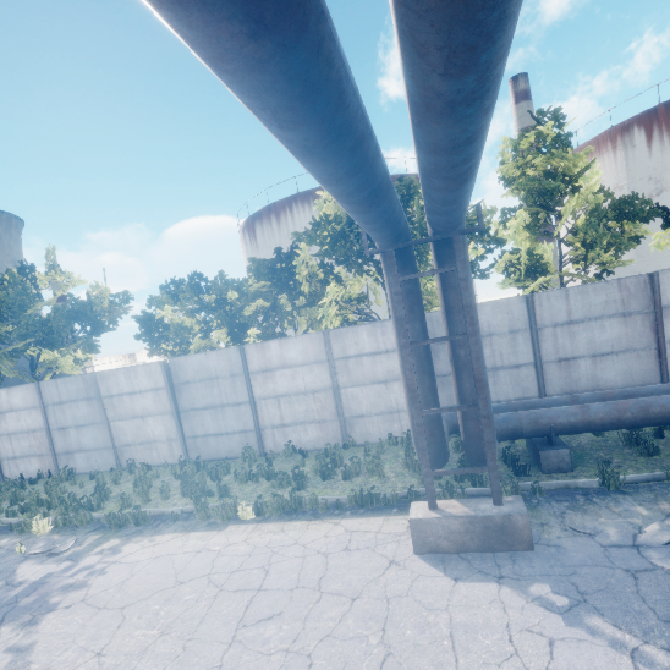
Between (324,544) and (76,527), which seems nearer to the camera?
(324,544)

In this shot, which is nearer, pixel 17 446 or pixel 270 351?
pixel 270 351

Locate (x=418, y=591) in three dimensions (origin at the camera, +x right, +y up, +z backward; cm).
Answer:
(115, -352, -514)

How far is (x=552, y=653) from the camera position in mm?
3835

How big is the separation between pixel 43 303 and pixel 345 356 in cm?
1303

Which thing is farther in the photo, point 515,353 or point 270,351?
point 270,351

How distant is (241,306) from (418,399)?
607 inches

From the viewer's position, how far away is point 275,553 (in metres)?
6.80

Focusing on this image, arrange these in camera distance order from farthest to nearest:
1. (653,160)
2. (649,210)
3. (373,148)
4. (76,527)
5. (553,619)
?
1. (653,160)
2. (649,210)
3. (76,527)
4. (553,619)
5. (373,148)

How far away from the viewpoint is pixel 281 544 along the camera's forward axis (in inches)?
278

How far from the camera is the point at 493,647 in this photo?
4.05 meters

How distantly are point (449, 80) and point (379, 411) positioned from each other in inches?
412

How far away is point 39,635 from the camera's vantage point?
5.80 metres

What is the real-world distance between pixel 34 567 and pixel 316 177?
9827 millimetres

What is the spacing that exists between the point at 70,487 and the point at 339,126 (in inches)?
623

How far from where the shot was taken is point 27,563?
8.30 m

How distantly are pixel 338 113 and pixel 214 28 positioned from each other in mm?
914

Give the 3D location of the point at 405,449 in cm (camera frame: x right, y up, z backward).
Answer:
(192, -313, -1044)

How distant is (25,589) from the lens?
23.6 feet

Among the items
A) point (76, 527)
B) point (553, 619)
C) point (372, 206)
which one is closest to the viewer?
point (372, 206)

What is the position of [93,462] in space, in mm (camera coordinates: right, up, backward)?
(-9026, -4825, -14754)

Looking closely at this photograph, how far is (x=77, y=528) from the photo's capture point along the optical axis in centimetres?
953

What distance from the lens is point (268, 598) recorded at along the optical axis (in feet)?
18.4
